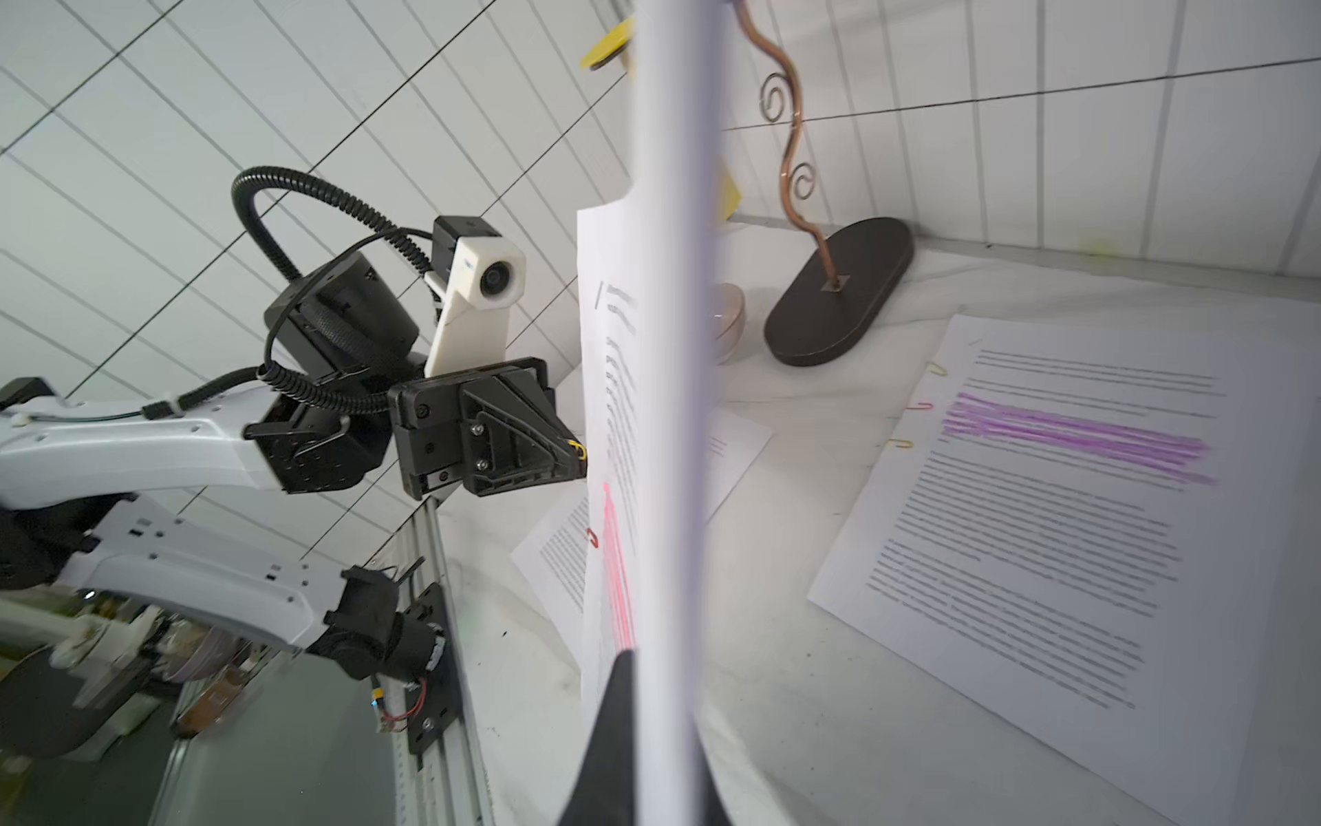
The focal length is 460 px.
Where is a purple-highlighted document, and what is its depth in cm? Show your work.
Pixel: (1058, 544)
Edge pixels: (1016, 725), (1100, 327)
Size in pixels = √((1100 - 1016)² + (725 - 327)²) = 407 px
Actual size ≈ 30.3 cm
Depth = focal length × actual size / size in pixels = 460 × 30.3 / 407 = 34.2 cm
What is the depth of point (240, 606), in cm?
42.3
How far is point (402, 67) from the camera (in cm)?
60.9
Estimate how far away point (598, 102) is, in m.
0.739
